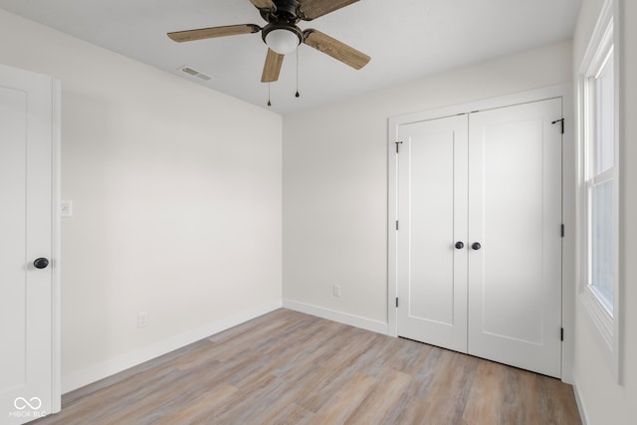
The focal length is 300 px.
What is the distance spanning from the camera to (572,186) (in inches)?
86.7

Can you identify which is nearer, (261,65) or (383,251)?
(261,65)

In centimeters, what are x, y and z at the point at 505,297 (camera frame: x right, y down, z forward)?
(155, 70, 249)

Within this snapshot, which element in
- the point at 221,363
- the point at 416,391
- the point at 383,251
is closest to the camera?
the point at 416,391

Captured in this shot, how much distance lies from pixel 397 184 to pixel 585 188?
1.45m

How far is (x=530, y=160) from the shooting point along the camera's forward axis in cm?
238

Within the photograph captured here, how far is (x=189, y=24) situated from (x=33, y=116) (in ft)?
3.72

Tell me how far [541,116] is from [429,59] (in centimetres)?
99

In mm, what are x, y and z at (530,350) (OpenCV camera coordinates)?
(1679, 1093, 2369)

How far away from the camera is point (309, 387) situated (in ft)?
7.29

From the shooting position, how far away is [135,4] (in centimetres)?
188

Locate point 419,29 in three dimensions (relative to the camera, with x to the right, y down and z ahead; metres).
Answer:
(0.71, -1.29, 2.11)

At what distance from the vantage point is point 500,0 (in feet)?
5.99

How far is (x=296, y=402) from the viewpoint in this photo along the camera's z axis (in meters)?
2.05

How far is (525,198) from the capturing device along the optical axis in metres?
2.39

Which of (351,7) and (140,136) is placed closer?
(351,7)

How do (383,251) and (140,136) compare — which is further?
(383,251)

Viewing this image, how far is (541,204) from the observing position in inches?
91.5

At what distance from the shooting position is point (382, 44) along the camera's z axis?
7.54ft

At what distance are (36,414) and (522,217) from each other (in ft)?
11.9

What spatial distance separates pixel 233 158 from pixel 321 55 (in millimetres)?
1512

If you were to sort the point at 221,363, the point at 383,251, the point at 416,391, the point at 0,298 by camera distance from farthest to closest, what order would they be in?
the point at 383,251 > the point at 221,363 > the point at 416,391 > the point at 0,298

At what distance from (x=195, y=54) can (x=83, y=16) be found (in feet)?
2.38
